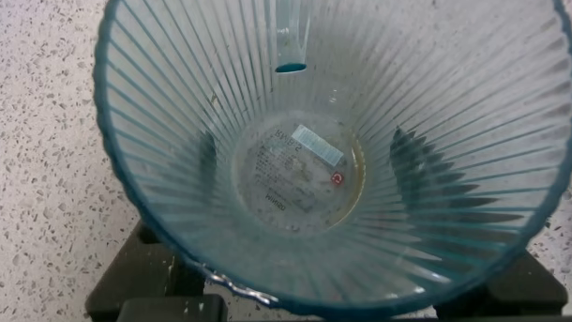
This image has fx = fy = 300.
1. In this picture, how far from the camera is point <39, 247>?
Its depth is about 167 mm.
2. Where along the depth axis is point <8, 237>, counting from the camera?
Around 171 mm.
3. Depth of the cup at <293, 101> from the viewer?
146 mm from the camera.
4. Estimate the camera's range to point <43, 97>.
It's 193 mm away.
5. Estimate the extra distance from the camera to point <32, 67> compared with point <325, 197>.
Approximately 60 mm.
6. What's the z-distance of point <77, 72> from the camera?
Somewhere near 195 mm.
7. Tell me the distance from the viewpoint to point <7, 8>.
That's 216 mm.
